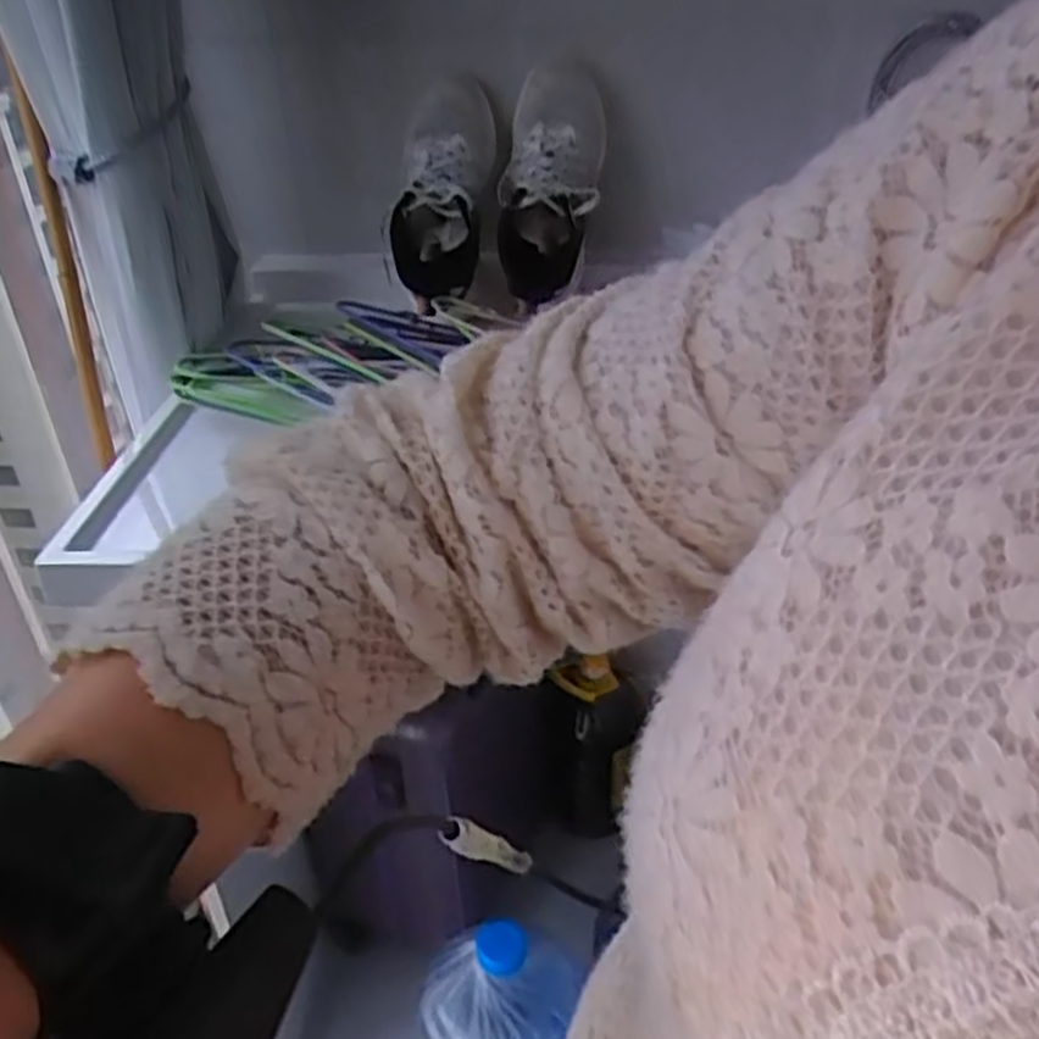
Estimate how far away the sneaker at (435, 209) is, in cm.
116.8
